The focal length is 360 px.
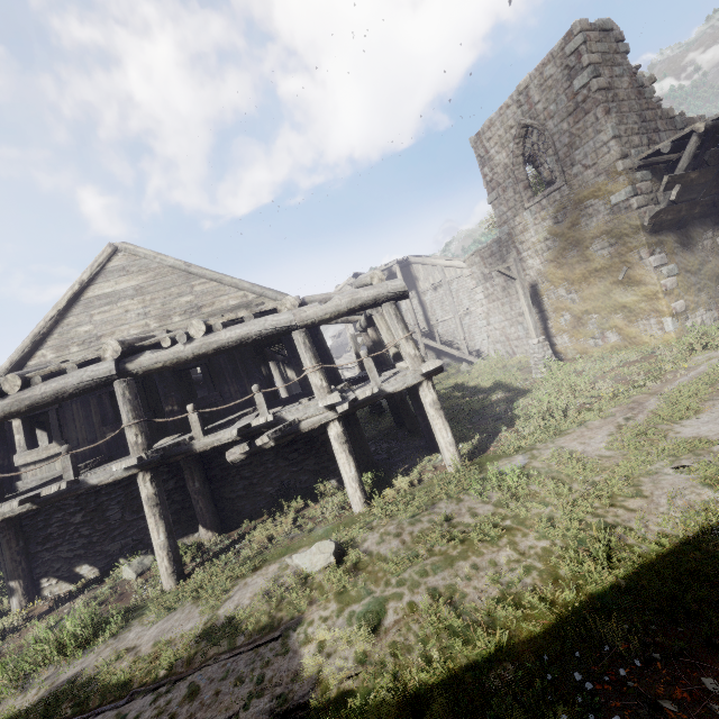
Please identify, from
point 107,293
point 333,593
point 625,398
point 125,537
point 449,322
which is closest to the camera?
point 333,593

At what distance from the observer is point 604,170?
12.6 m

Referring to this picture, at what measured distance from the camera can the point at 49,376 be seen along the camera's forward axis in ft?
27.7

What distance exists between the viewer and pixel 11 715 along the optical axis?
5031 mm

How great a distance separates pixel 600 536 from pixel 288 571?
496 cm

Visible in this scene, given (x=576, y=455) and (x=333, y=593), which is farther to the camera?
(x=576, y=455)

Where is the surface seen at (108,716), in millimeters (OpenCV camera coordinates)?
(-3124, 4438, 4473)

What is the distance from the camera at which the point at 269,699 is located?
3.93m

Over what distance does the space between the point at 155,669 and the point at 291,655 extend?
213cm

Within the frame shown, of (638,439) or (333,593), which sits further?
(638,439)

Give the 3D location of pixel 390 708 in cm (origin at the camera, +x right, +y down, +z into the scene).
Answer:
(29, 322, 332)

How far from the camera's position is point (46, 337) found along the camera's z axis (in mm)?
10484

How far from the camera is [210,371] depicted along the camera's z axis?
35.0ft

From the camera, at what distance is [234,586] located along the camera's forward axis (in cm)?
648

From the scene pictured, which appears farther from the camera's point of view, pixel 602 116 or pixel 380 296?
pixel 602 116

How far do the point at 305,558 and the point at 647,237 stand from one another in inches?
564

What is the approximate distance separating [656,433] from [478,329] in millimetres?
22228

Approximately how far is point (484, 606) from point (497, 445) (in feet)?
20.7

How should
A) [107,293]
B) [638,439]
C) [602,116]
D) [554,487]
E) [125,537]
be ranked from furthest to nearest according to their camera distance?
[602,116] → [107,293] → [125,537] → [638,439] → [554,487]

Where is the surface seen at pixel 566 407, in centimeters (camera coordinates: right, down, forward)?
(619, 143, 1074)

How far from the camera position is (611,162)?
483 inches

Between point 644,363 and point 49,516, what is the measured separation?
688 inches

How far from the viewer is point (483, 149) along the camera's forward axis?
56.1 ft
